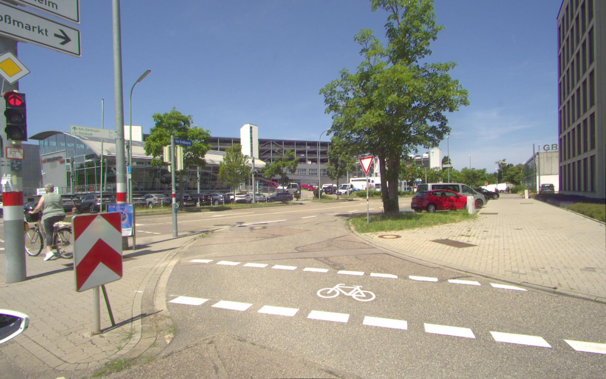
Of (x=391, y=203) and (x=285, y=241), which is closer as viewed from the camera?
(x=285, y=241)

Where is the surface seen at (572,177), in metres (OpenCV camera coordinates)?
(29.82, -1.89, 34.29)

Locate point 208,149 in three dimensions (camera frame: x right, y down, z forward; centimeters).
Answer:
(-849, -394, 2775)

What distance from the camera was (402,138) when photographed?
1313 centimetres

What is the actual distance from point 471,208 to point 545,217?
11.3 ft

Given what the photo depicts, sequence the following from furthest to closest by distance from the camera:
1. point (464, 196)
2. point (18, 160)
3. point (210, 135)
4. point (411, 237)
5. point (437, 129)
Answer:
point (18, 160) → point (210, 135) → point (464, 196) → point (437, 129) → point (411, 237)

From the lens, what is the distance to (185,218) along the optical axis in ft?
62.8

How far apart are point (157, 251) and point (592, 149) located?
35511mm

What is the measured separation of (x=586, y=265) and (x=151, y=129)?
27225 millimetres

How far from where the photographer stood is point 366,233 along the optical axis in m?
11.5

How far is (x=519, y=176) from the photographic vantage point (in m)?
74.0

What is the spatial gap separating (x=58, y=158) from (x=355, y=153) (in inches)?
2087

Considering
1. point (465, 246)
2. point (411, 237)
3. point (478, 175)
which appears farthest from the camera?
point (478, 175)

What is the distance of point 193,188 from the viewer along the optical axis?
51427 mm

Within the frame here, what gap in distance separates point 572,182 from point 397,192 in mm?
31353

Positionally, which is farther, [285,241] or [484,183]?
[484,183]

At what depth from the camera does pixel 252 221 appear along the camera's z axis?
16.9 m

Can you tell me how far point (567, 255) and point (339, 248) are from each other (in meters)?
5.27

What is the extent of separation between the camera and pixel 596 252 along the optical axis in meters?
7.23

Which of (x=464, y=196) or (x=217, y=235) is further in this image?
(x=464, y=196)

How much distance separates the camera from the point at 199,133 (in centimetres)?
2459

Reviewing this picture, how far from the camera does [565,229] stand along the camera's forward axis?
10512mm

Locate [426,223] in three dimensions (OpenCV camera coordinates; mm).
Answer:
(5094, 1114, 12791)
